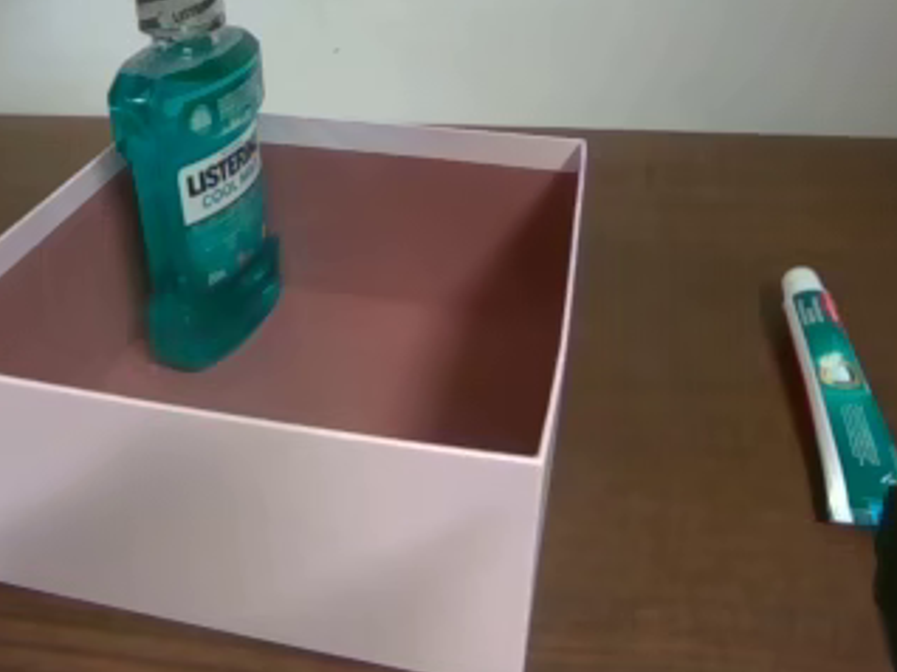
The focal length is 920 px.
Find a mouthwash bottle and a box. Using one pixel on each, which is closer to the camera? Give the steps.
Mouthwash bottle: pixel (187, 88), depth: about 33.8 cm
Box: pixel (289, 498), depth: about 24.0 cm
Depths: 24.0 < 33.8
Closer to the camera: box
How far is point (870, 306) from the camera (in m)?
0.436
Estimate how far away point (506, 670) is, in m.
0.262
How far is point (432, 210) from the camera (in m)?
0.408
